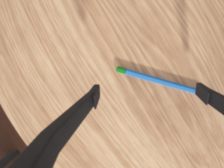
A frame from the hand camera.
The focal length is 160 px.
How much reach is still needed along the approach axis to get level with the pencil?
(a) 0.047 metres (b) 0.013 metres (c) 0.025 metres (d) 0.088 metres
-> c
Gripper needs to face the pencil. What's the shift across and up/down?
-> Right by 0.010 metres and up by 0.002 metres
